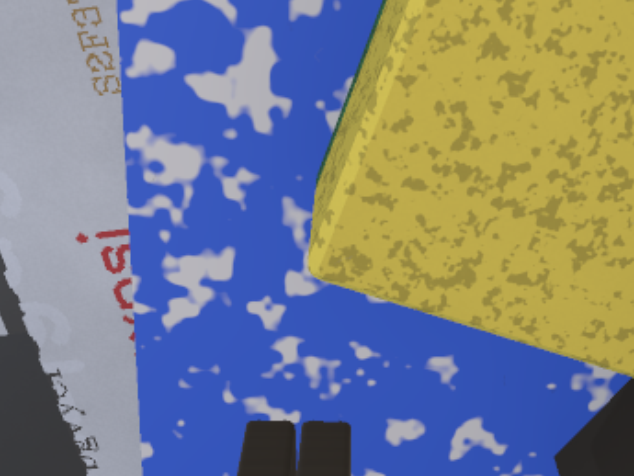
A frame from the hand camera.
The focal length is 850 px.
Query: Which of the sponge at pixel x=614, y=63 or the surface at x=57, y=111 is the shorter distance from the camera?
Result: The sponge at pixel x=614, y=63.
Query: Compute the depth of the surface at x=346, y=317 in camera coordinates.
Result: 19.2 cm.
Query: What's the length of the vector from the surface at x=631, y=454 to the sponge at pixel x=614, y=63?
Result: 9.9 cm.
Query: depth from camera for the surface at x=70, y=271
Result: 19.0 cm.
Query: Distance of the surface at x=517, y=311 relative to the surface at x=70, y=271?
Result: 10.0 cm.
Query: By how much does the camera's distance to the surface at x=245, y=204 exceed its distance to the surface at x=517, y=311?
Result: 3.4 cm.
